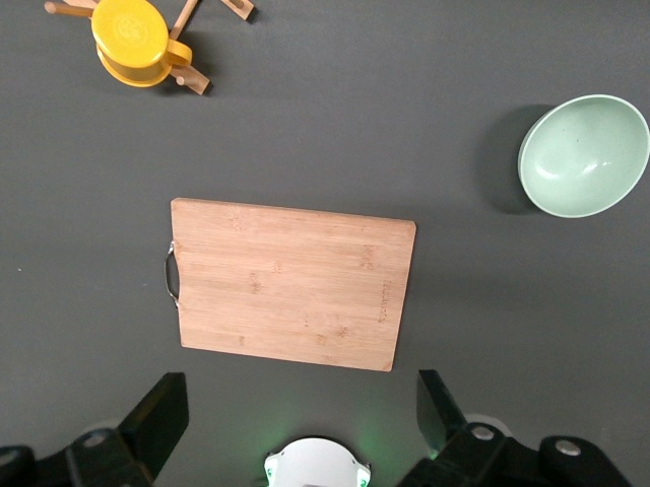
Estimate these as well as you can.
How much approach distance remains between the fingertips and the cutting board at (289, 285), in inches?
15.7 inches

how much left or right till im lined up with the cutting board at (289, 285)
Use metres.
Left: 0.045 metres

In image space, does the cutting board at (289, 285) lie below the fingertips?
No

